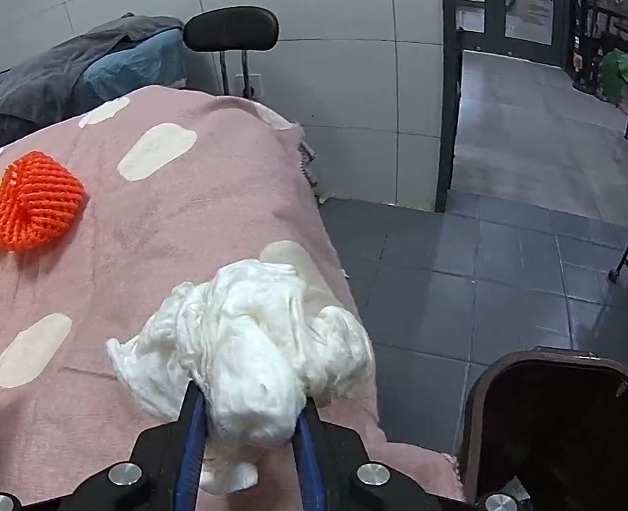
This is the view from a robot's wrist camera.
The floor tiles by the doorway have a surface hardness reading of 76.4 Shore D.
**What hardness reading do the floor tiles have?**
The floor tiles have a hardness reading of 76.4 Shore D.

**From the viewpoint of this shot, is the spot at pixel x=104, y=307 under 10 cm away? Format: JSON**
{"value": false}

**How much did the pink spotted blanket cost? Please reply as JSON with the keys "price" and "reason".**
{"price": null, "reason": "The photo doesn't show what the blanket cost."}

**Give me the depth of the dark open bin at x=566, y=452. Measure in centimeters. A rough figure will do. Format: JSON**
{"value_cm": 42}

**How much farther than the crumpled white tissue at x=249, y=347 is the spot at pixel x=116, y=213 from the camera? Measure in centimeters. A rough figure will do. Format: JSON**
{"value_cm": 19}

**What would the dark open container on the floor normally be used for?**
Holding rubbish

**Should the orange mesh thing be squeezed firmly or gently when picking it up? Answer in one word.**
Gently

